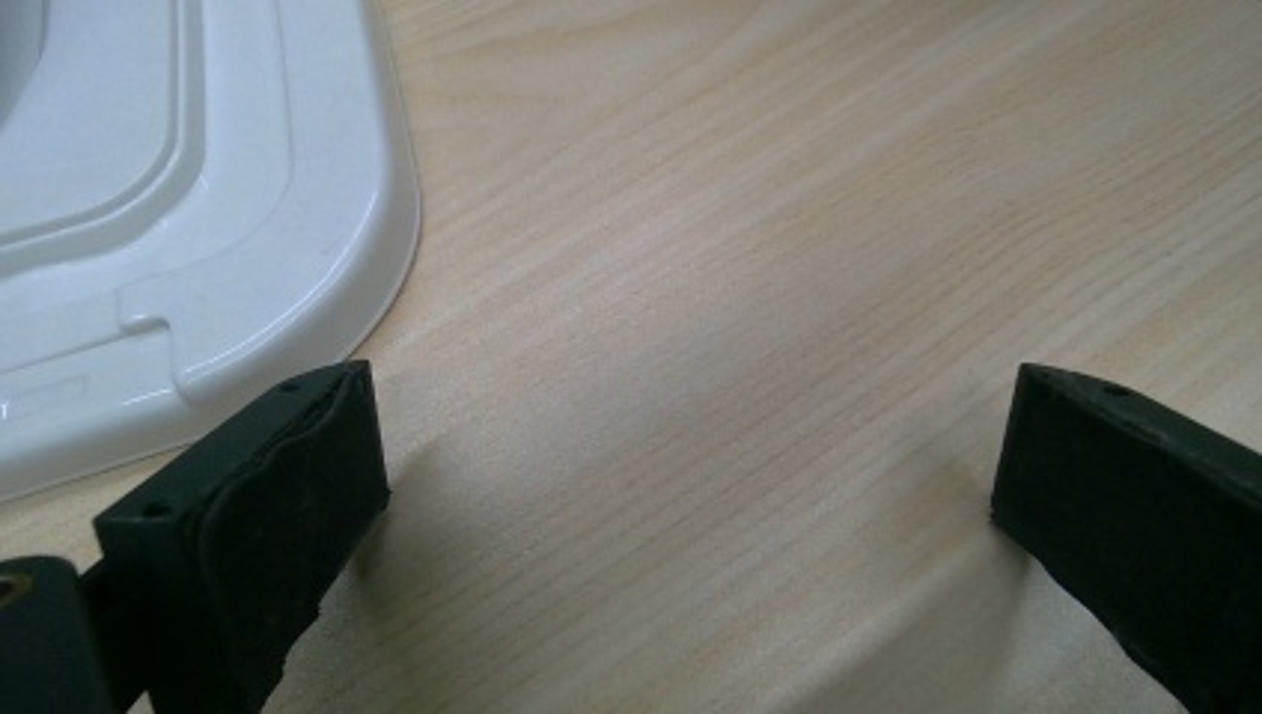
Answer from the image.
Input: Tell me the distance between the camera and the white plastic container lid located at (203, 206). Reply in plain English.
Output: The camera sees the white plastic container lid located at (203, 206) at a depth of 0.114 m.
